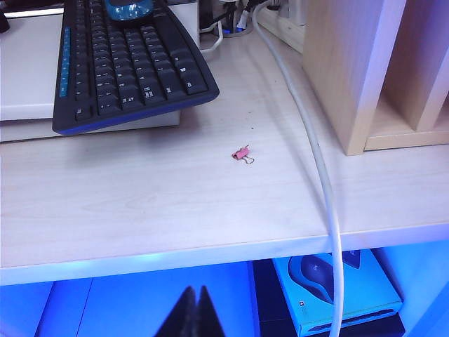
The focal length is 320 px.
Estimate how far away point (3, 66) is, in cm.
40.5
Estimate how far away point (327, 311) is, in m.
0.47
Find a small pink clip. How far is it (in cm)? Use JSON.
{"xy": [242, 154], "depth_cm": 32.9}
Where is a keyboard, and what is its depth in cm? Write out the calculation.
Location: (122, 74)
Edges: (58, 67), (208, 67)
Apparent span = 208 - 58 = 150 px
Actual span ≈ 15.9 cm
Distance = focal length · actual span / apparent span = 320 · 15.9 / 150 = 33.9 cm
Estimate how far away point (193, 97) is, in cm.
28.3
